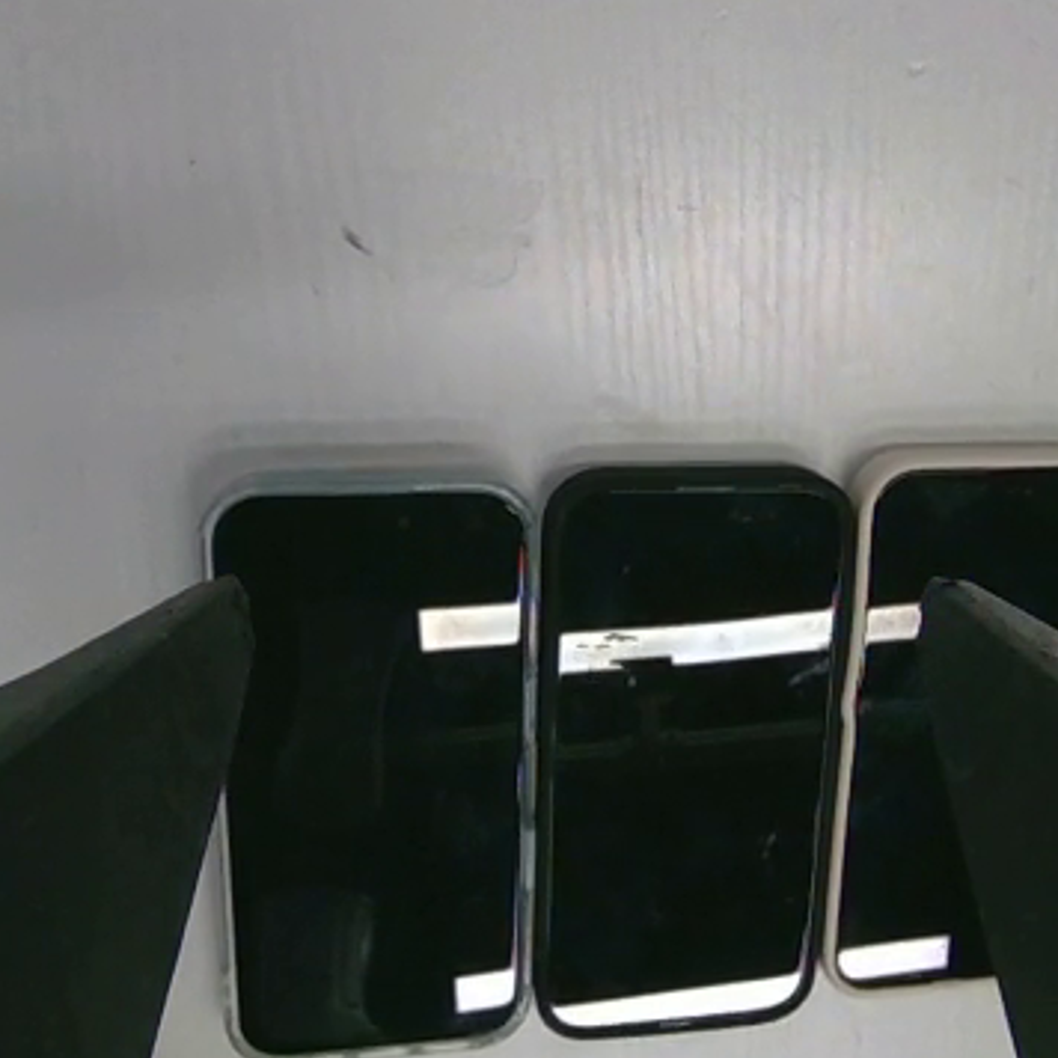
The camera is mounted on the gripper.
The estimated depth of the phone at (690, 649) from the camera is 28 cm.
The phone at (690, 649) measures 7 cm across.
